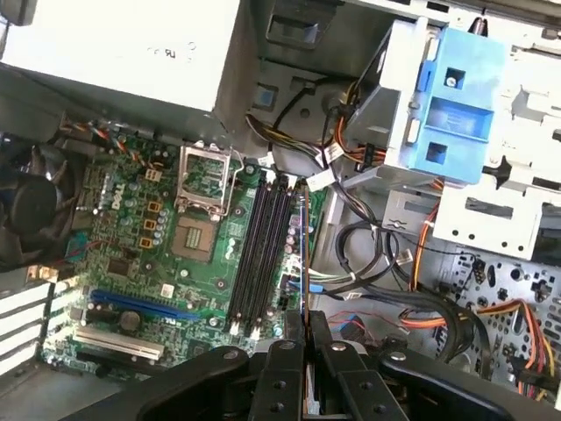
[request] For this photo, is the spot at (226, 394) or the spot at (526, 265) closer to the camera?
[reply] The spot at (226, 394)
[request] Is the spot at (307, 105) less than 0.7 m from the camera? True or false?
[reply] True
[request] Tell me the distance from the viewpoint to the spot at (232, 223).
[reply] 0.346 m
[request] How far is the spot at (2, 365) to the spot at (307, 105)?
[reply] 0.370 m
